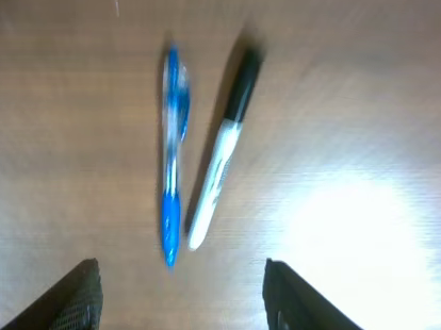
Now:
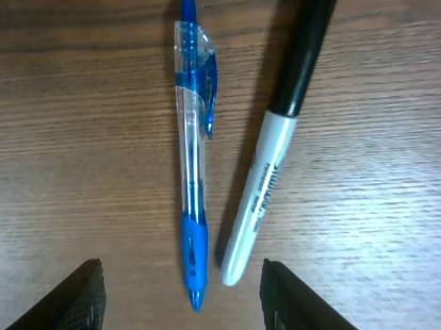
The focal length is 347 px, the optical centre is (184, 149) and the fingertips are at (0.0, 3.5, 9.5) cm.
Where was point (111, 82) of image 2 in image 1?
[117, 96]
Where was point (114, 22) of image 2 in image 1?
[124, 54]
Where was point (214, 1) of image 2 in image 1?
[189, 50]
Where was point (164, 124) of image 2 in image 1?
[152, 129]
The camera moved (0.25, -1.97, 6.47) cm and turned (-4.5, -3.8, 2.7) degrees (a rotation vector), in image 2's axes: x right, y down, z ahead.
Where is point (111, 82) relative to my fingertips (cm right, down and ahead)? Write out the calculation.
Match in image 1: (117, 96)
Lens distortion: small
Without the rotation = (117, 96) rotated by (4.5, 3.8, -2.7) degrees = (137, 71)
Shift in x = 137 - 111 = 26 px
Pixels from centre = 137 - 184 = -47 px
Depth = (focal length · move right - pixels from centre · move ahead) / shift = (347 · 0.25 - (-47) · 6.47) / 26 = (86.75 - (-304.09)) / 26 = 390.84 / 26 = 15.0 cm
Right of the camera = (x - centre x) · depth / focal length = (111 - 184) · 15.0 / 347 = -3.2 cm
Down from the camera = (y - centre y) · depth / focal length = (82 - 149) · 15.0 / 347 = -2.9 cm
From the fingertips = (right, down, depth) - fingertips = (-3.2, -2.9, 15.0) - (0.0, 3.5, 9.5) = (-3.2, -6.4, 5.5) cm
If I closed now, would that point be between the fingertips? no
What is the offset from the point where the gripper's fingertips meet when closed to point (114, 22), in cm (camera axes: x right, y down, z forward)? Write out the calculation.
Match in image 1: (124, 54)
Lens distortion: small
Without the rotation = (124, 54) rotated by (4.5, 3.8, -2.7) degrees = (141, 28)
Shift in x = 141 - 114 = 27 px
Pixels from centre = 141 - 184 = -43 px
Depth = (focal length · move right - pixels from centre · move ahead) / shift = (347 · 0.25 - (-43) · 6.47) / 27 = (86.75 - (-278.21)) / 27 = 364.96 / 27 = 13.5 cm
Right of the camera = (x - centre x) · depth / focal length = (114 - 184) · 13.5 / 347 = -2.7 cm
Down from the camera = (y - centre y) · depth / focal length = (22 - 149) · 13.5 / 347 = -4.9 cm
From the fingertips = (right, down, depth) - fingertips = (-2.7, -4.9, 13.5) - (0.0, 3.5, 9.5) = (-2.7, -8.4, 4.0) cm
If I closed now, would that point be between the fingertips? no
